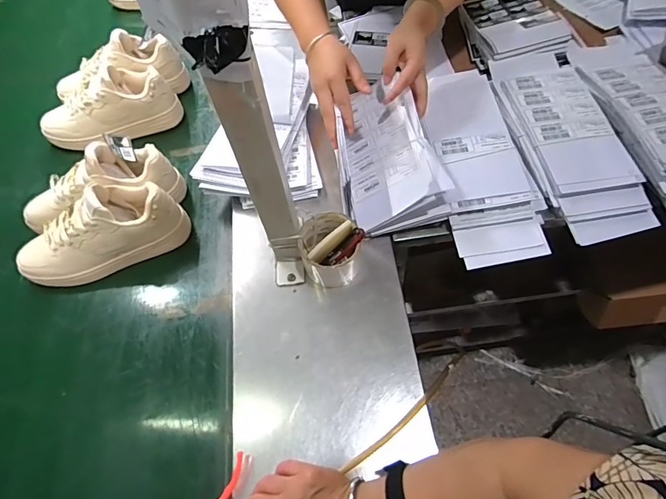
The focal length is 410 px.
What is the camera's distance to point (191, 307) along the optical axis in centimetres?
60.6

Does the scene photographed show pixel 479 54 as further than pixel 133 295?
Yes

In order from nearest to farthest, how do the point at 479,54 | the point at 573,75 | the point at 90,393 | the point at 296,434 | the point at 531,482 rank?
the point at 531,482 → the point at 296,434 → the point at 90,393 → the point at 573,75 → the point at 479,54

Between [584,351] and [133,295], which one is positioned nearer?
[133,295]

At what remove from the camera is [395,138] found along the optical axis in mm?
625

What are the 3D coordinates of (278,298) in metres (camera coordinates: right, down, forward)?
(-0.076, 0.068, 0.579)

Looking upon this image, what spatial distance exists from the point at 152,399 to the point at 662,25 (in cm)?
104.6

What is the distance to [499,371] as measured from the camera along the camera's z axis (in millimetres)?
1204

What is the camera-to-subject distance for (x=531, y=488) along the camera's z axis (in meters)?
0.30

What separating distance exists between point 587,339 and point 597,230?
0.76m

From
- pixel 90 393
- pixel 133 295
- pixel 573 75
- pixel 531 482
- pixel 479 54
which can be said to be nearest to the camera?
pixel 531 482

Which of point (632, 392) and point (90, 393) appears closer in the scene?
point (90, 393)

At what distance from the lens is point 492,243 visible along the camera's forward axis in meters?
0.59

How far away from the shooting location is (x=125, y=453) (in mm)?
515

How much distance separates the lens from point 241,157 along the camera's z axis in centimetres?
41.0

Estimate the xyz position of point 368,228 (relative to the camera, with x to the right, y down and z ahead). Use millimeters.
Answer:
(51, -31, 597)

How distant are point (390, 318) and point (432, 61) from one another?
20.96 inches

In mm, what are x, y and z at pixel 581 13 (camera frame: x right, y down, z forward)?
(505, -479, 841)

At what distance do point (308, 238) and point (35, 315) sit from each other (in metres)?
0.42

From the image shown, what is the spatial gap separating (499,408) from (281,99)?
1006 millimetres

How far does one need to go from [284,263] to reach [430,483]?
1.112 feet

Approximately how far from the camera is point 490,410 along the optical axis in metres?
1.15

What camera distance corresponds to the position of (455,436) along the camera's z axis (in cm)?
112.0
